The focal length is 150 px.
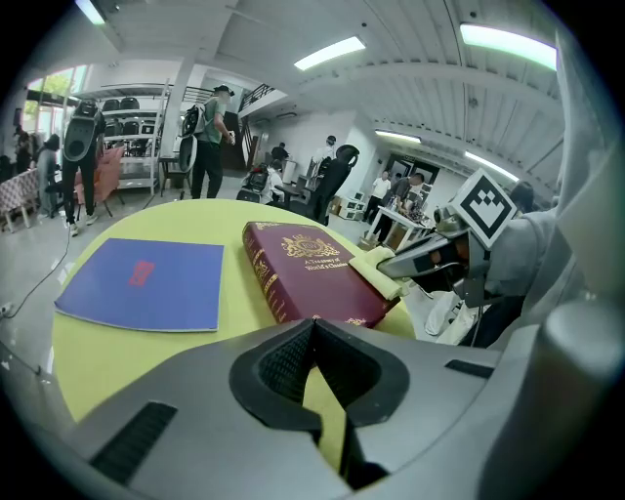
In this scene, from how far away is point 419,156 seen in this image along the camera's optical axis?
3804mm

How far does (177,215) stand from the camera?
25.7 centimetres

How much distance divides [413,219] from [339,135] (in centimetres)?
299.0

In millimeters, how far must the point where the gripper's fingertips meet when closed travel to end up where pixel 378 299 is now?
97

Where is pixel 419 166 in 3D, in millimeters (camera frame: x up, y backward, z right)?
(2968, -4243, 3840)

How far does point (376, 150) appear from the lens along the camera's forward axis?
13.841ft

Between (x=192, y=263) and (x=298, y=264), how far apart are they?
14.6cm

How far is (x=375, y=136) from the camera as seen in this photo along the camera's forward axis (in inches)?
149.96

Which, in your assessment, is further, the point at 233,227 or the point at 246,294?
the point at 233,227

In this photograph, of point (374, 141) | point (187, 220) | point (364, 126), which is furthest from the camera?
point (374, 141)

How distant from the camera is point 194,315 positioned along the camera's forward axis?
11.4 cm

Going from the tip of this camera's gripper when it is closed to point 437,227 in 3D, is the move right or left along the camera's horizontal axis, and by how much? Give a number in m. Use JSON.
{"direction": "right", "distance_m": 0.178}

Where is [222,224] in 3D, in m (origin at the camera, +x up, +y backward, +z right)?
(0.054, -0.294, -0.199)

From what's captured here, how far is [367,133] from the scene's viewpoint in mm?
3582

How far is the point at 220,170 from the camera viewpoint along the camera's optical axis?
165.9 cm

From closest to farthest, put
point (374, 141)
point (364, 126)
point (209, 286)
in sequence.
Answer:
point (209, 286), point (364, 126), point (374, 141)

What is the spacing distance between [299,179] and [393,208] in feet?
9.889

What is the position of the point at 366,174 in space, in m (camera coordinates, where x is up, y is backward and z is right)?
(2.560, -4.605, 1.851)

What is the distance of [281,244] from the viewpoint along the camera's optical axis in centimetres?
20.6

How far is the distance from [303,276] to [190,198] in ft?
9.593

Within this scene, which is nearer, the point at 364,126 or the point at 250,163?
the point at 364,126

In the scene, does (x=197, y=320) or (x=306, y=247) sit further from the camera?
(x=306, y=247)

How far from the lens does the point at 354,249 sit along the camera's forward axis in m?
0.411

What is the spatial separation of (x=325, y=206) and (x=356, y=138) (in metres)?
3.626

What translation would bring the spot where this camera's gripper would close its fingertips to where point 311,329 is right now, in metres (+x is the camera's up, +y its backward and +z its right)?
(-0.003, 0.014, -0.009)

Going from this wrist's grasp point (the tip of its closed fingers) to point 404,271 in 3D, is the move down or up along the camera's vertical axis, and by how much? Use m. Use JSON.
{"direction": "up", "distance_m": 0.023}

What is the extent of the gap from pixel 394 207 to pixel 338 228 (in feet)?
4.923
